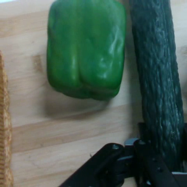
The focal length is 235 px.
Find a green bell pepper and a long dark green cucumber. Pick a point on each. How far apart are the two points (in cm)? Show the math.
Green bell pepper: at (86, 47), depth ≈ 17.6 cm
Long dark green cucumber: at (157, 77), depth ≈ 16.7 cm
Offset across the image ≈ 5.7 cm
Depth offset = 17.6 - 16.7 = 0.9 cm
Total distance = √(offset across the image² + depth offset²) = √(5.7² + 0.9²) = 5.8 cm
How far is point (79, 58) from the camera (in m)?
0.175
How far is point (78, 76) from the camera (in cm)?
17.5
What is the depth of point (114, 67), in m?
0.177
